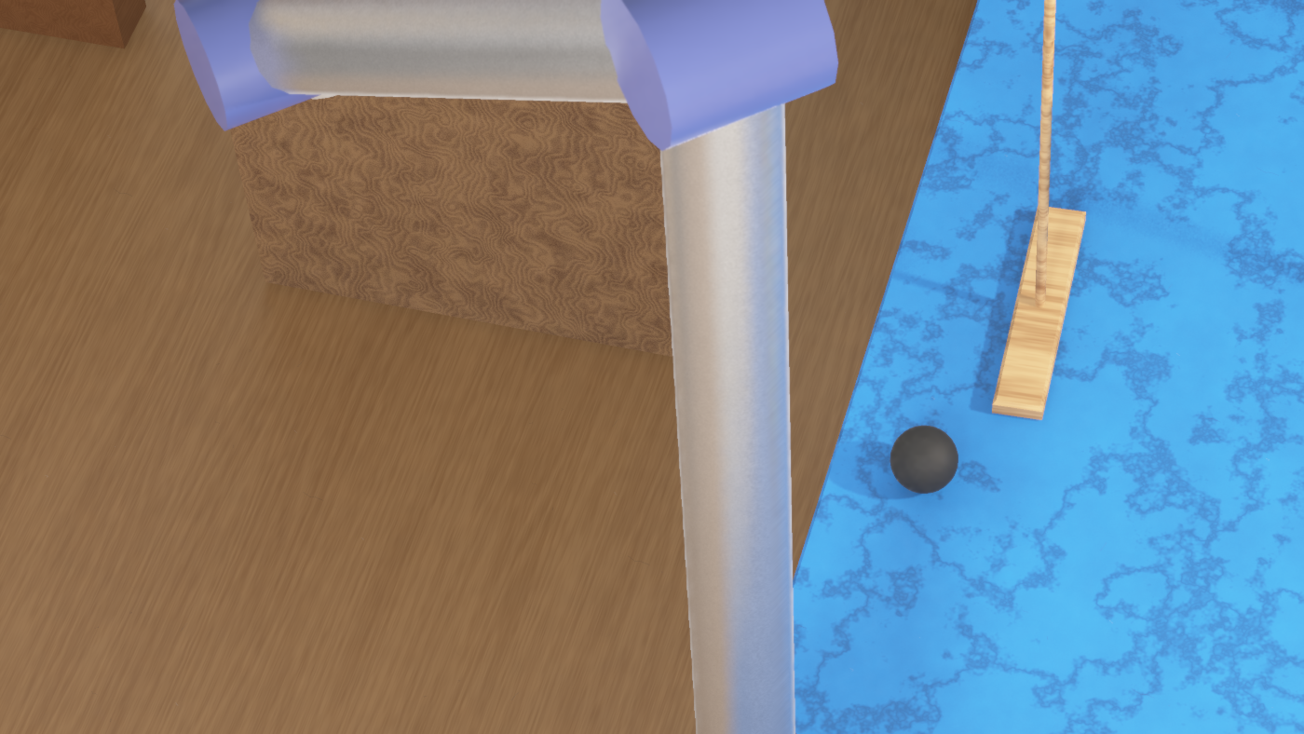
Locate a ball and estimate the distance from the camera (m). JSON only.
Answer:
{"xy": [924, 459], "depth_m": 2.042}

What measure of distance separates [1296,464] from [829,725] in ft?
1.068

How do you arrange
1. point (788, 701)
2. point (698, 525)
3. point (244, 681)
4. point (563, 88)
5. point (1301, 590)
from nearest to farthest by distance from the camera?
point (563, 88), point (698, 525), point (788, 701), point (1301, 590), point (244, 681)

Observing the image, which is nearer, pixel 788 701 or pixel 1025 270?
pixel 788 701

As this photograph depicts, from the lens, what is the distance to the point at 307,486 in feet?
10.798

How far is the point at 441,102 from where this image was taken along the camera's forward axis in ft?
10.374

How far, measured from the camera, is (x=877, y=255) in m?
3.424

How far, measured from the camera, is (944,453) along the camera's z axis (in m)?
2.045

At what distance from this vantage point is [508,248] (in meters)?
3.298

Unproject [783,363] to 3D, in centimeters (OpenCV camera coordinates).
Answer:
(5.4, -0.1, 144.3)

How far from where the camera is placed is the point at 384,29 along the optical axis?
1.447m

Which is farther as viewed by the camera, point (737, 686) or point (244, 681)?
point (244, 681)

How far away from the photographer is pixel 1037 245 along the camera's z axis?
2097mm

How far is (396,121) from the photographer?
3.200m

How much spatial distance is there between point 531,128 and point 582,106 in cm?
6.5

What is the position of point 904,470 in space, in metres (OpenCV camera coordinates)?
(0.146, 0.060, 2.048)

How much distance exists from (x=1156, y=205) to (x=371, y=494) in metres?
1.243

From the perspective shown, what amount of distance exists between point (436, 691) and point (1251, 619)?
126.3 cm
